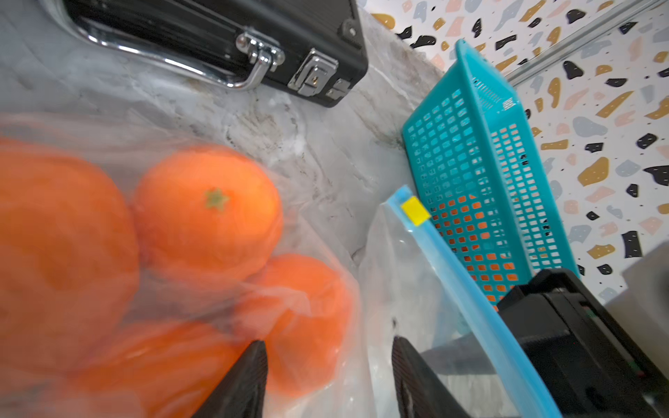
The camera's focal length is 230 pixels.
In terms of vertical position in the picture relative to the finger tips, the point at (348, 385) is further down.
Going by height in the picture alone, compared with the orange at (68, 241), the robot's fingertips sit lower.
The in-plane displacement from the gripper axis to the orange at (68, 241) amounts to 97 mm left and 42 mm up.
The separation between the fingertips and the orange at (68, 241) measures 106 mm.
